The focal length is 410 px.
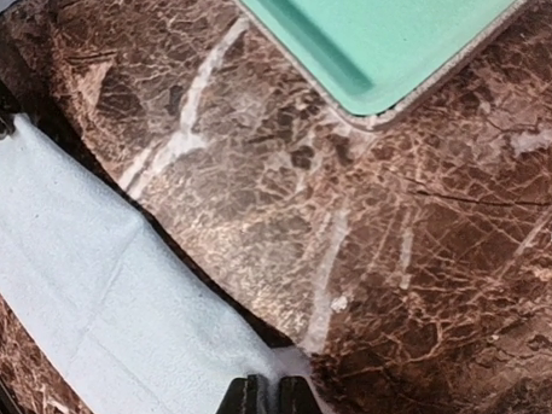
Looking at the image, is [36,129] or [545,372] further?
[36,129]

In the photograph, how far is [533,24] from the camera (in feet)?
0.26

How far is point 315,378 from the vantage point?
9.9cm

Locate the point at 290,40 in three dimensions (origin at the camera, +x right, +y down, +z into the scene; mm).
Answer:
(3, -35, 83)

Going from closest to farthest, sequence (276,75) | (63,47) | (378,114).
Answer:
(378,114)
(276,75)
(63,47)

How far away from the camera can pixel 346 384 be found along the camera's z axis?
0.10 meters

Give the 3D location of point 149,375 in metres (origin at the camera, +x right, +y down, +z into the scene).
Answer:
(-0.037, 0.050, 0.112)

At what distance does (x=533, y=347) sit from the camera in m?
0.08

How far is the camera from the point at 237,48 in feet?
0.34

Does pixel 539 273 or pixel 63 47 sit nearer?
pixel 539 273

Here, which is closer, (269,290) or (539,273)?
(539,273)

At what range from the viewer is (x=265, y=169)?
0.334ft

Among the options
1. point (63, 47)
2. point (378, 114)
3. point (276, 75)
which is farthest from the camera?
point (63, 47)

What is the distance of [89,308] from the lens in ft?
0.39

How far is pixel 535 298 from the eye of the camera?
83 mm

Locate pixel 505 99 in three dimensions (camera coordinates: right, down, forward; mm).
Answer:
(53, -24, 84)

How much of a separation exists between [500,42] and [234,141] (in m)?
0.07

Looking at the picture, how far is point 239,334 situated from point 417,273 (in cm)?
4.6

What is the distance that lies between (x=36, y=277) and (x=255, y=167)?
8.8 centimetres

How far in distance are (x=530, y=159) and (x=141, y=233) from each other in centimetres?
10.1

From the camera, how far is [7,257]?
0.13m

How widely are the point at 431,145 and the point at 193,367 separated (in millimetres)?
83
